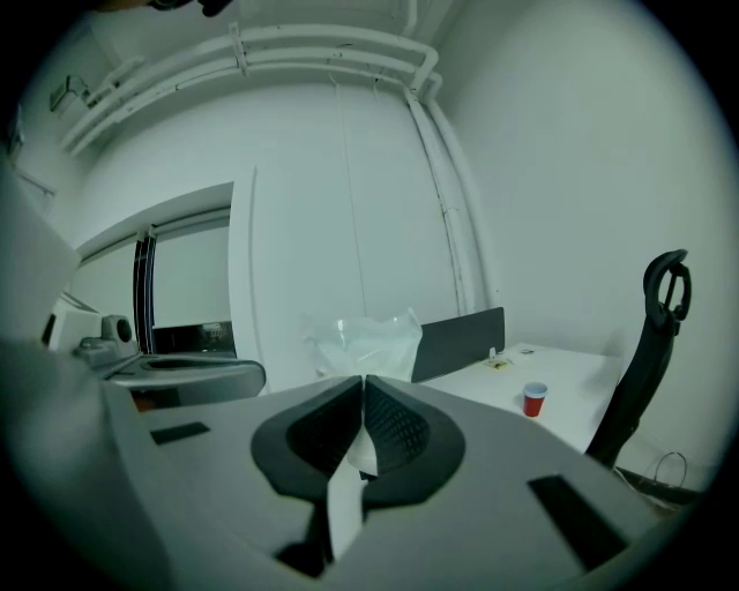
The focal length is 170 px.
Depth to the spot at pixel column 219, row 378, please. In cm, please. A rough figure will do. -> Somewhere near 8 centimetres.
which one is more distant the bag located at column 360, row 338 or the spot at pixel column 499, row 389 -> The spot at pixel column 499, row 389, I'd say.
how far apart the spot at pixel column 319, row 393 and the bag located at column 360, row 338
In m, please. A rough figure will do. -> They're about 0.06 metres apart.
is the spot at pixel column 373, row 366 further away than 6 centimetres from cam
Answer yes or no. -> yes
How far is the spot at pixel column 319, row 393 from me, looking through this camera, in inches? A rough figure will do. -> Somewhere near 3 inches.
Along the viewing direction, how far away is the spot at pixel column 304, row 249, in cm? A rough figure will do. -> 72 centimetres or so.
